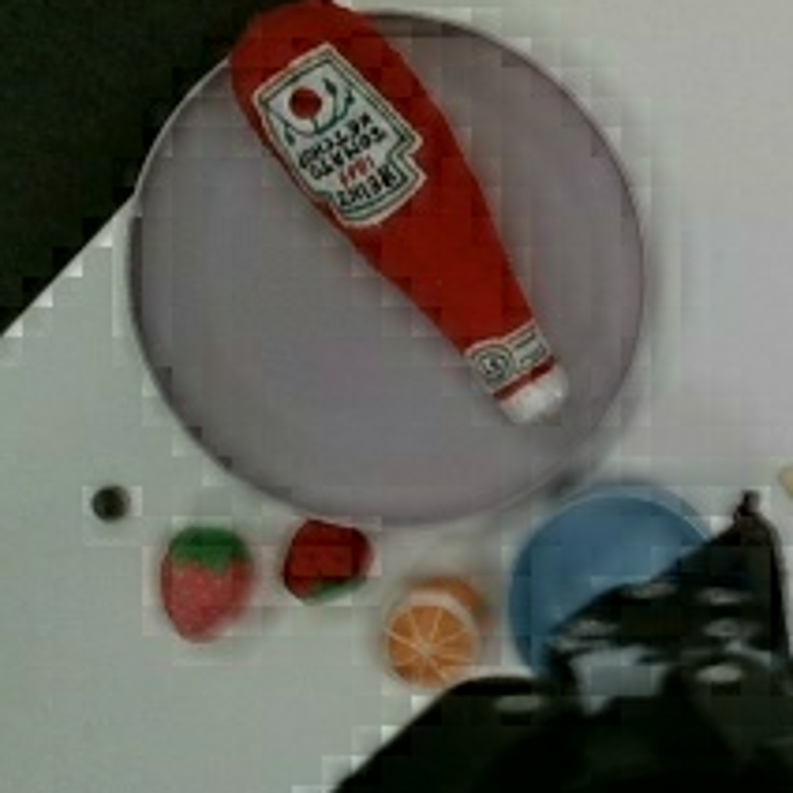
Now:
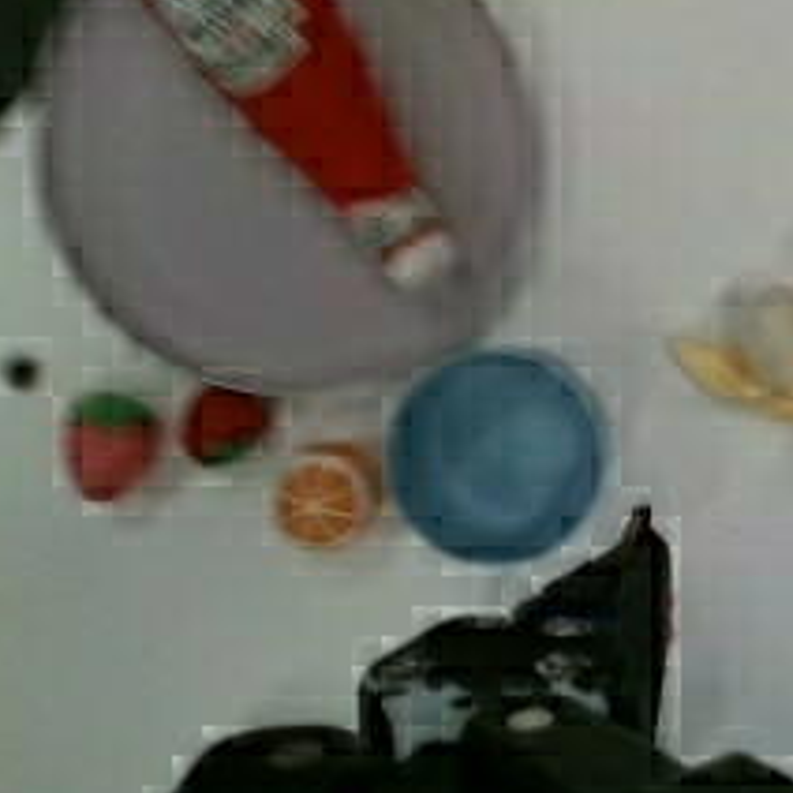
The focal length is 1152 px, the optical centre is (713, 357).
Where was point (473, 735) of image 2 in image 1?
on the gripper
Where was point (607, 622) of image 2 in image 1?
on the gripper
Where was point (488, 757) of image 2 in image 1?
on the gripper
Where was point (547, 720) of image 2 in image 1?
on the gripper
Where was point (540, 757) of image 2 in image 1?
on the gripper
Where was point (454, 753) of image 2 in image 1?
on the gripper
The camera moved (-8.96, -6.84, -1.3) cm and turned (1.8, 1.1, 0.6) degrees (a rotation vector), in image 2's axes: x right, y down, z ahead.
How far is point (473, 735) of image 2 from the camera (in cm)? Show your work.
Match in image 1: it moves with the camera, so can't triangulate
Estimated depth ~ 10.1 cm
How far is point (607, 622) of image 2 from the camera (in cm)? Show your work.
Match in image 1: it moves with the camera, so can't triangulate
Estimated depth ~ 12.3 cm
